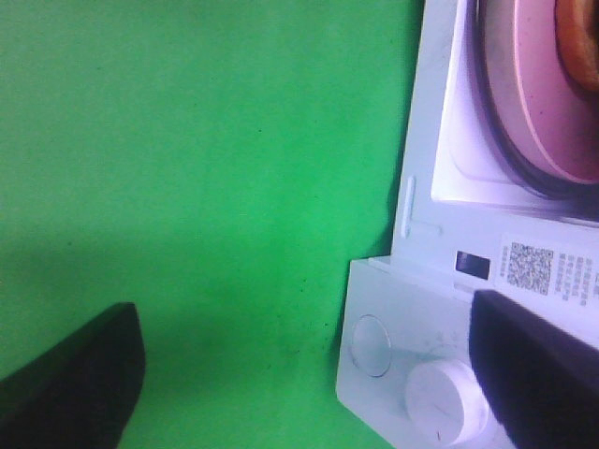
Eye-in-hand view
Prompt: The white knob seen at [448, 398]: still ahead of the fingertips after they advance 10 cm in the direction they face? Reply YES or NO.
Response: NO

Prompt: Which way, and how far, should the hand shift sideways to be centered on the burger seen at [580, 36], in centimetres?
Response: right by 17.6 cm

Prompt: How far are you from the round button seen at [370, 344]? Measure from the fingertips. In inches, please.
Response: 6.9 in

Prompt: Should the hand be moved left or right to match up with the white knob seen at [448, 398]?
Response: right

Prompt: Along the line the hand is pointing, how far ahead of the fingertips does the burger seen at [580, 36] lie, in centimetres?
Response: 20.2 cm

